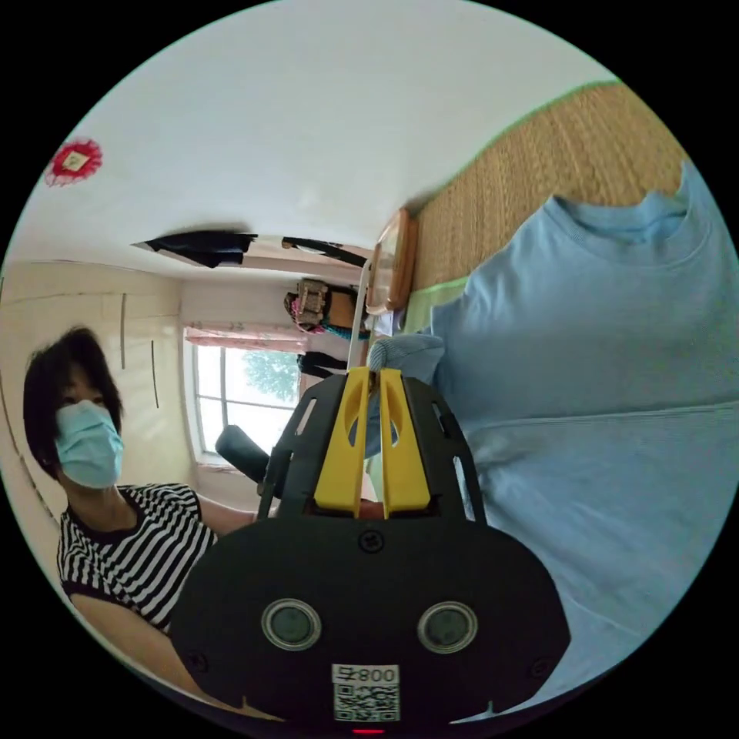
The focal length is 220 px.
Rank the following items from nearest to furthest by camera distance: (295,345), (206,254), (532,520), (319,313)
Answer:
(532,520), (206,254), (319,313), (295,345)

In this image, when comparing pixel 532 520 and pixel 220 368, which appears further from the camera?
pixel 220 368

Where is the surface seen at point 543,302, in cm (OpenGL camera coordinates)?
(18.6, 8.0, -18.6)

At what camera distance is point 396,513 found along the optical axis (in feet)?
0.20

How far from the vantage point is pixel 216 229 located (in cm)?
71.0

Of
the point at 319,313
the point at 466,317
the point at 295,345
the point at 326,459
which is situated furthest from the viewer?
the point at 295,345

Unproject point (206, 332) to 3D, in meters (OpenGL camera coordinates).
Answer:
(-2.444, 0.659, -2.625)

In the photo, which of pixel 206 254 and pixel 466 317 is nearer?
pixel 466 317

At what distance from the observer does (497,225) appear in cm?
25.0

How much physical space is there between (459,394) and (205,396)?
416.4cm

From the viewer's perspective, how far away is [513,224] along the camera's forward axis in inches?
8.69

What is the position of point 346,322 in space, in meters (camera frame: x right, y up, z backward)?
(-0.287, 0.596, -2.310)

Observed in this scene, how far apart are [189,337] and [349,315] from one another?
2.59m

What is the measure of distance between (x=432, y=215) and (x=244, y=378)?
3.55 m

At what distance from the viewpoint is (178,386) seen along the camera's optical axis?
2.76 m

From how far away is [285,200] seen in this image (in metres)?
0.54

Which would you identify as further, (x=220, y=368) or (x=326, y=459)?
(x=220, y=368)

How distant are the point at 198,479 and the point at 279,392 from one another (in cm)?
269.9

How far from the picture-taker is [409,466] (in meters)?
0.07

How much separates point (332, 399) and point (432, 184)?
1.959 feet

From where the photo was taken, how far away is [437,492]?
0.06m

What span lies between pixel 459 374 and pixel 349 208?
0.65m

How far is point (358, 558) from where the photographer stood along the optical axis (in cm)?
4.1
